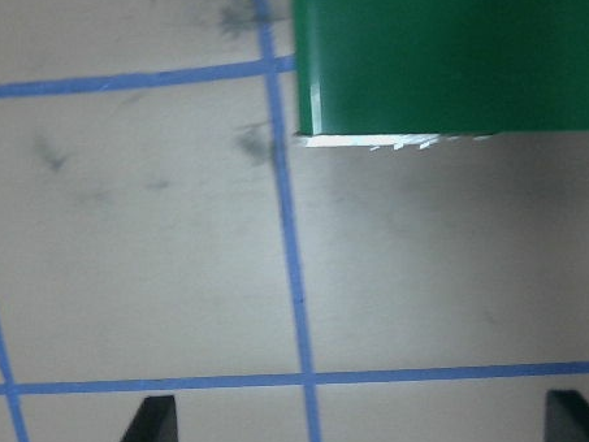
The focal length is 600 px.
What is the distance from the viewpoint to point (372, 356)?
0.458m

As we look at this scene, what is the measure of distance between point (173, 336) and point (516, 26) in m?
0.325

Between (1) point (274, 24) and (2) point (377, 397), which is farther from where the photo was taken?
(2) point (377, 397)

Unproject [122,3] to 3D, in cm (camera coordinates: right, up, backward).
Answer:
(-11.4, 14.5, -39.6)

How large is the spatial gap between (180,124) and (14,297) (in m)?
0.193

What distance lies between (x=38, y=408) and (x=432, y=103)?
0.398m

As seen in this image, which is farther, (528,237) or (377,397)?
(377,397)

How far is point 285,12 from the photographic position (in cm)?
38.7

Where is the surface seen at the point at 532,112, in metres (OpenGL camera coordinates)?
(0.129, 0.059, -0.320)

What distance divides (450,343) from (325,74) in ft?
0.761

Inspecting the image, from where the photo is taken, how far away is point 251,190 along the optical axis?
42.7 centimetres

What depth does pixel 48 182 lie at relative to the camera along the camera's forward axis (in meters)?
0.440

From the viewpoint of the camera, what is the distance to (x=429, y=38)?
315mm

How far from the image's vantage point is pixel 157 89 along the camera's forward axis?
411 millimetres

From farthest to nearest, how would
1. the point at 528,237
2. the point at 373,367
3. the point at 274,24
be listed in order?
the point at 373,367
the point at 528,237
the point at 274,24

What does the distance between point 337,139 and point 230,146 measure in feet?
0.352

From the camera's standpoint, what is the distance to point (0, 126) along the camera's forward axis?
431 millimetres

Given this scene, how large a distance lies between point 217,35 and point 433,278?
227 mm

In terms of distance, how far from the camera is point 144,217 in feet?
1.448

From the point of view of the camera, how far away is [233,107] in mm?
410

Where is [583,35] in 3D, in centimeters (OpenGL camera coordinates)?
(15.2, 9.7, -30.7)

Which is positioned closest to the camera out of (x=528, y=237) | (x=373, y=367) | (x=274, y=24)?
(x=274, y=24)

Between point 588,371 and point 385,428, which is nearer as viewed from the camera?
point 588,371
